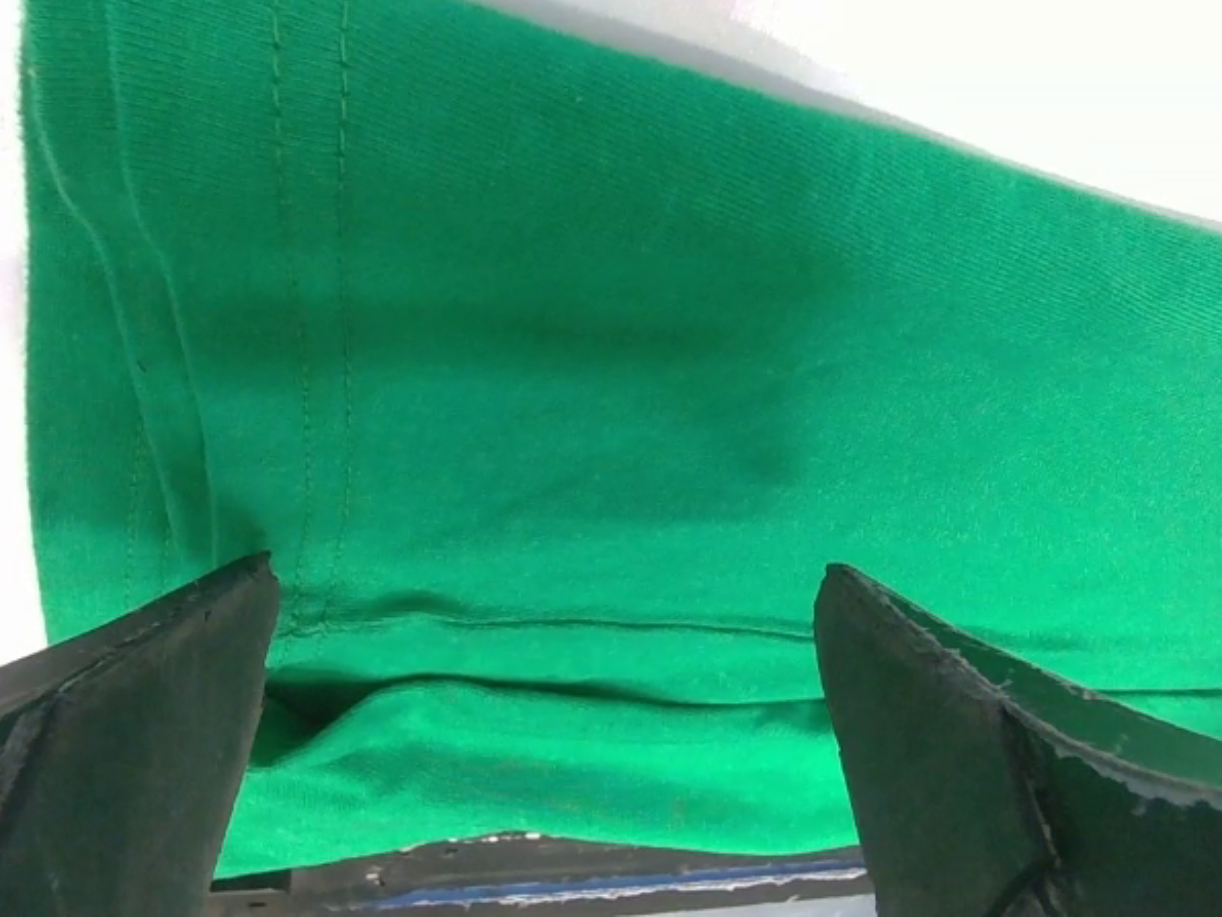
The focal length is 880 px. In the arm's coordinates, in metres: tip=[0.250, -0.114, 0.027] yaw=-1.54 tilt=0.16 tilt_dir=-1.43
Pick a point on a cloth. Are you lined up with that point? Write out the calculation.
Cloth: pixel (558, 333)
Where the gripper would land: (538, 526)
Error right in the picture ~ 0.003 m
Error up in the picture ~ 0.047 m
Picture right, in the arm's axes = (cos(yaw), sin(yaw)) = (cos(-1.54), sin(-1.54)) = (0.031, -1.000)
Picture up, in the arm's axes = (-sin(yaw), cos(yaw)) = (1.000, 0.031)
Move = error right * picture right + error up * picture up = 0.003 * (0.031, -1.000) + 0.047 * (1.000, 0.031) = (0.047, -0.002) m
Target = tip + move = (0.250, -0.114) + (0.047, -0.002) = (0.297, -0.116) m
Distance to move = sqrt(0.047**2 + (-0.002)**2) = 0.047 m
Lined up (within 0.02 m)? 0.047 >= 0.02, so no
